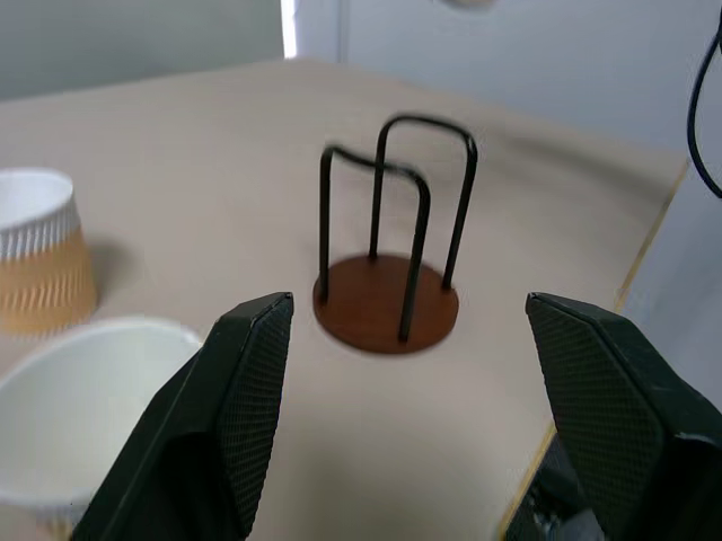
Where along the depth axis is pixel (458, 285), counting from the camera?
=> Measured from the camera, pixel (458, 285) is 31.6 centimeters away.
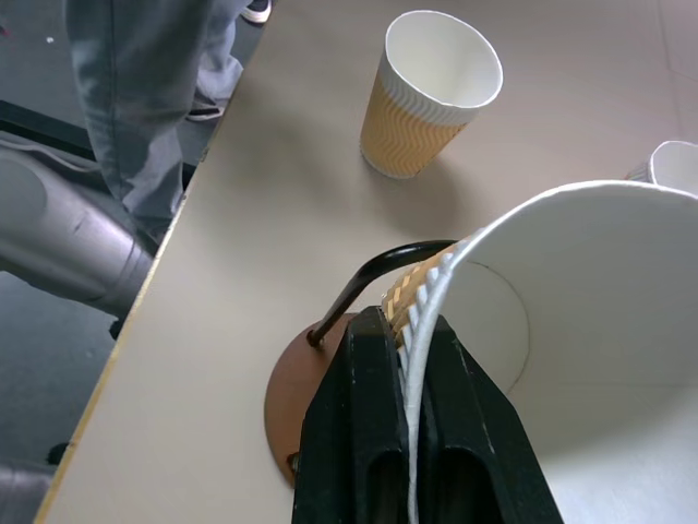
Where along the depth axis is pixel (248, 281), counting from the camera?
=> Measured from the camera, pixel (248, 281) is 26.5 centimeters away.
